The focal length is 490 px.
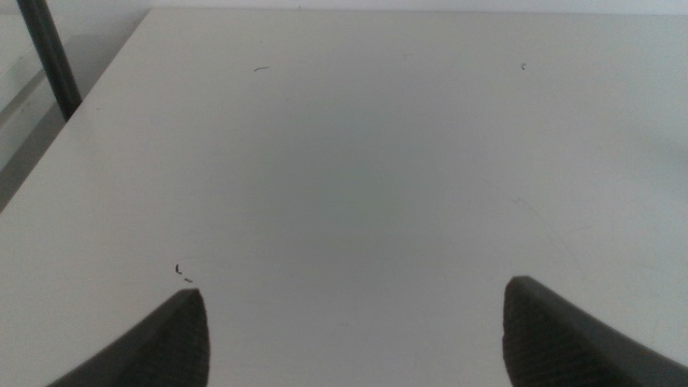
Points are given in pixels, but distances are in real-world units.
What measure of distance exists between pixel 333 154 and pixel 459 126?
10.9 cm

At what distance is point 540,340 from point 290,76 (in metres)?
0.396

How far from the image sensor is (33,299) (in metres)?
0.262

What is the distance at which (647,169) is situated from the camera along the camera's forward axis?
35.4 centimetres

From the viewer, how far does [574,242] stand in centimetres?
29.7

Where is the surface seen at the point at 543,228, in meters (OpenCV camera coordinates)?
(0.122, 0.020, 0.306)

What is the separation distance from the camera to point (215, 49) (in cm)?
50.2

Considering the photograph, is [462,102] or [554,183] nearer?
[554,183]

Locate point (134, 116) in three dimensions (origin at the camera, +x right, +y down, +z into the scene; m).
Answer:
(-0.176, -0.065, 0.402)

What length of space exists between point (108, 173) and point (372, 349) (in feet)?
0.749

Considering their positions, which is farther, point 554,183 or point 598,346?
point 554,183

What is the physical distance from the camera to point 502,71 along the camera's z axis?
1.540 ft

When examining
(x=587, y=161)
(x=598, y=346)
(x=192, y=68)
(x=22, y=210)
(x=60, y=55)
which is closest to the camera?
(x=598, y=346)

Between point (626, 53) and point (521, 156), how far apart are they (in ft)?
0.791

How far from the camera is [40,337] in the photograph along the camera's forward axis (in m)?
0.244

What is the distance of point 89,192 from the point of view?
329 mm

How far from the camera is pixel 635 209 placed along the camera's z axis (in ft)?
1.053
